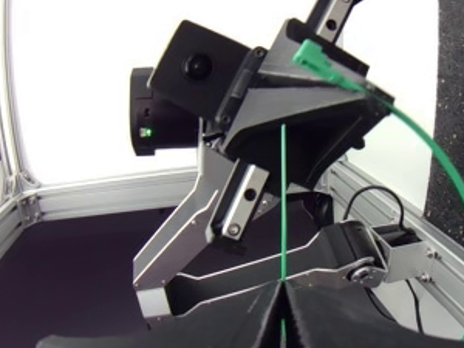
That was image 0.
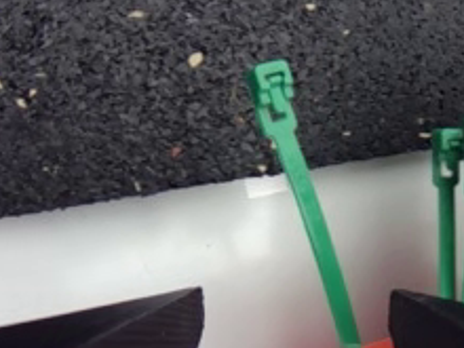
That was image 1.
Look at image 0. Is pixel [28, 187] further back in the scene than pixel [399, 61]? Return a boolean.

True

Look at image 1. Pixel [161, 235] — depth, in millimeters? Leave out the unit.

161

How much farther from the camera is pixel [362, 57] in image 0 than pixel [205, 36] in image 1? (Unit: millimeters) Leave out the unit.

477

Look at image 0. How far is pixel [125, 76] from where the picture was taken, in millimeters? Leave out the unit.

730

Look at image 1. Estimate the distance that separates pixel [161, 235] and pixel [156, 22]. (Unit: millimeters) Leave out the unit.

70

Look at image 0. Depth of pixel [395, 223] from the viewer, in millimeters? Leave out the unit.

488

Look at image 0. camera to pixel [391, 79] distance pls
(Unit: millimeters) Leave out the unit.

528

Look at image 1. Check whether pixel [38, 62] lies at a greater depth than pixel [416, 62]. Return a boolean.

False

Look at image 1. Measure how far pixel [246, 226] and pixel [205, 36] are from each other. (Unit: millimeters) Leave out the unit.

66

